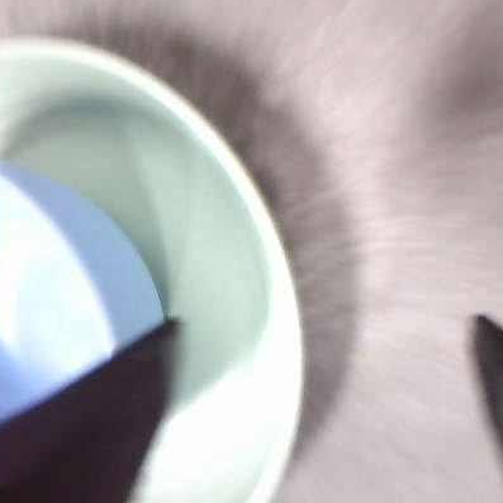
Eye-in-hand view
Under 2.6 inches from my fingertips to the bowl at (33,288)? Nope.
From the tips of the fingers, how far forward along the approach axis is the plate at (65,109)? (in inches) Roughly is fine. 4 inches.
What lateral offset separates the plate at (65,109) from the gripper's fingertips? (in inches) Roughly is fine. Left: 4 inches.
